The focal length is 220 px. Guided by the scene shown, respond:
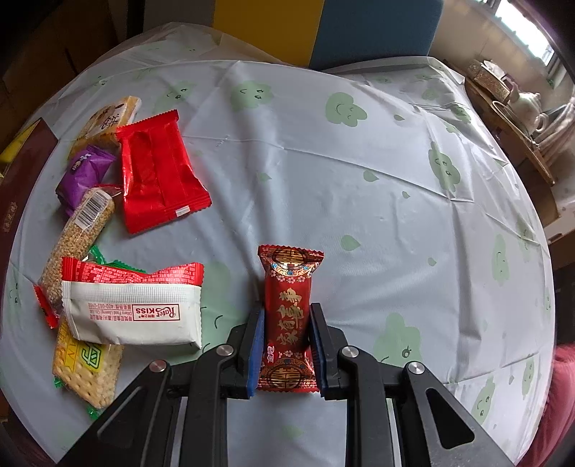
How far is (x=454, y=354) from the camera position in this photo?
12.2 centimetres

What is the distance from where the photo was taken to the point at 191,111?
175 millimetres

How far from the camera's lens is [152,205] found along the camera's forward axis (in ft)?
0.420

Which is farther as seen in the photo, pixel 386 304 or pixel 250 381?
pixel 386 304

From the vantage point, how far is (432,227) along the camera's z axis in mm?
158

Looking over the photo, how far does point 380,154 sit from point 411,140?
0.207 ft

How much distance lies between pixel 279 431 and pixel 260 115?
0.247 meters

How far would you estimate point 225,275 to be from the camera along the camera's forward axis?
0.419ft

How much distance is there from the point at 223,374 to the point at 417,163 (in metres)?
0.233

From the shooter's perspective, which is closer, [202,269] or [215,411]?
[215,411]

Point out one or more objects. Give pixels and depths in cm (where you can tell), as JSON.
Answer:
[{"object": "cracker pack", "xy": [86, 366]}, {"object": "red packet", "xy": [158, 172], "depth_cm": 13.5}, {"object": "pale cloud-print tablecloth", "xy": [359, 172], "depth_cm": 16.7}, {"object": "teapot", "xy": [528, 104]}, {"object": "purple packet", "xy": [84, 172]}, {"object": "tan biscuit pack", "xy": [108, 120]}]

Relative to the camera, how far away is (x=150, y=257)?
125 millimetres

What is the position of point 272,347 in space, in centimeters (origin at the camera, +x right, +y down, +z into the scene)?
(-0.7, 5.0, 10.8)

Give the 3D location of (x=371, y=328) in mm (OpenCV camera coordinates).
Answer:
(53, 49, 125)

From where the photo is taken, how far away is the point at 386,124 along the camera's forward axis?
19.7 cm

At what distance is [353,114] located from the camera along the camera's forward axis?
0.640ft

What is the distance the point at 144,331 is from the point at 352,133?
22.3 cm

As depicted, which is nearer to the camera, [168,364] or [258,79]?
[168,364]
